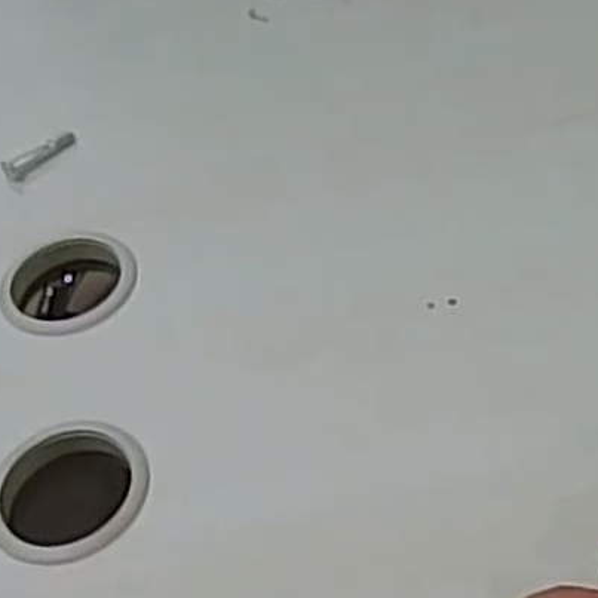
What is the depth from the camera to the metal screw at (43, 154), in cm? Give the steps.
Edge pixels: (3, 174), (76, 140)
True size across the view ≈ 4.5 cm
Apparent size = √((76 - 3)² + (174 - 140)²) = 81 px
Focal length ≈ 1090 px
Distance from the camera = focal length · true size / apparent size = 1090 · 4.5 / 81 = 60.6 cm
